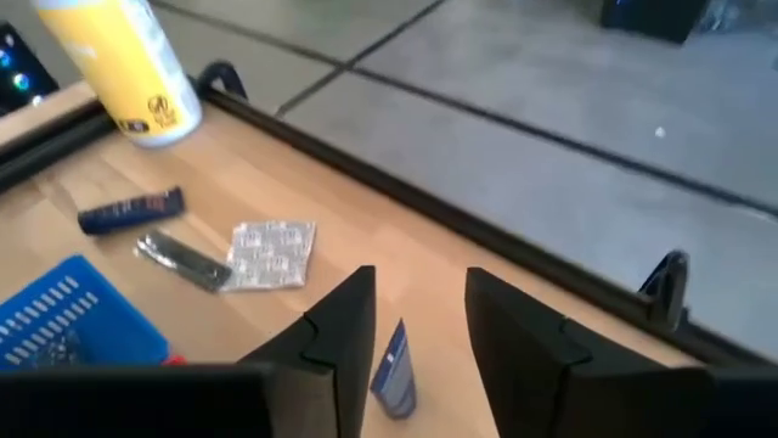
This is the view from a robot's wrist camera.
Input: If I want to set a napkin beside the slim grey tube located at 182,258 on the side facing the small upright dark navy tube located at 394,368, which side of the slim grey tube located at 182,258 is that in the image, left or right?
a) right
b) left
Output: a) right
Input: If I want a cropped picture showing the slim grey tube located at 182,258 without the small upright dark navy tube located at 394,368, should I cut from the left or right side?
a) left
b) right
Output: b) right
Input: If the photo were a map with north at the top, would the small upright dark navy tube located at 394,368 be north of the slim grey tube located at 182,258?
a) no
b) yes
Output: a) no
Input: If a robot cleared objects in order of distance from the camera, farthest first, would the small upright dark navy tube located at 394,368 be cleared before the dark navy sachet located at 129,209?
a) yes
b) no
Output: b) no
